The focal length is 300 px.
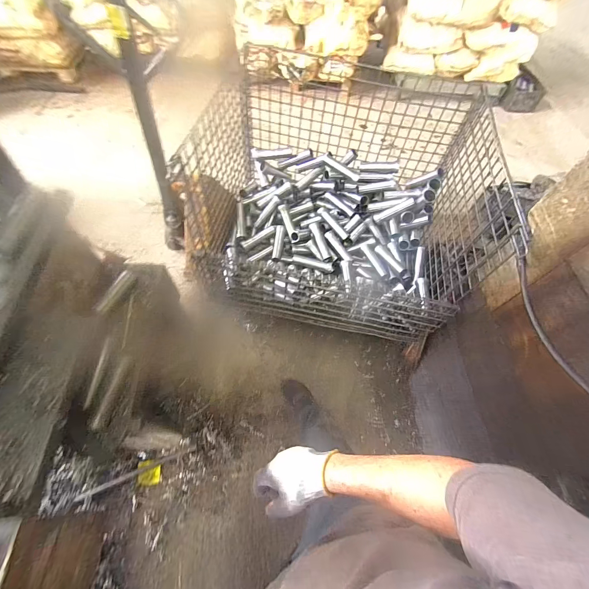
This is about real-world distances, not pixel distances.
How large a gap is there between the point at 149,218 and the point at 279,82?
1.506m

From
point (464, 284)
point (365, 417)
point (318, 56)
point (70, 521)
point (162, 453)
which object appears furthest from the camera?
point (318, 56)

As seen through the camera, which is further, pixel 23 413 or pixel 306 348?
pixel 306 348

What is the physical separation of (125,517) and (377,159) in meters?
1.796

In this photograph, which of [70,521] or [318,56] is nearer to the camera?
[70,521]

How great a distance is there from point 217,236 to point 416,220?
2.999ft

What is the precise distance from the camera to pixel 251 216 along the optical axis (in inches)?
58.01

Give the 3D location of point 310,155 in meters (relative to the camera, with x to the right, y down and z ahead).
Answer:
(0.080, -0.685, 1.466)

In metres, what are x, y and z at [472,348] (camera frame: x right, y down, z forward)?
(0.635, 0.192, 1.061)

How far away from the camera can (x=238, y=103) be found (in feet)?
3.945

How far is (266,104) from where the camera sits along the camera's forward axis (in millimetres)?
1333

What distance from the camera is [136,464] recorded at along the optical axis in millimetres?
1128

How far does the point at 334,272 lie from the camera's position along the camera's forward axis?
1417 millimetres

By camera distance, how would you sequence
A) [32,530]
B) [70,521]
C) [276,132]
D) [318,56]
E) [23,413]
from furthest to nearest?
[318,56], [276,132], [23,413], [70,521], [32,530]

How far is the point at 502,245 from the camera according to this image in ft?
2.864

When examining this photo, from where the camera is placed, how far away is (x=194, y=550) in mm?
1038

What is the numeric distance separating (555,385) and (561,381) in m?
0.024

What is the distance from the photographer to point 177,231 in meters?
1.441

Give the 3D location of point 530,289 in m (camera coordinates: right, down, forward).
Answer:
(0.647, -0.014, 0.817)

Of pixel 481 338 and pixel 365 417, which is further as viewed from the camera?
pixel 365 417

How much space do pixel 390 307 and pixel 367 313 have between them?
0.108 m

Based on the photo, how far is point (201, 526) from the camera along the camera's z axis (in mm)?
1073

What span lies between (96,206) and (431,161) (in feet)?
5.885
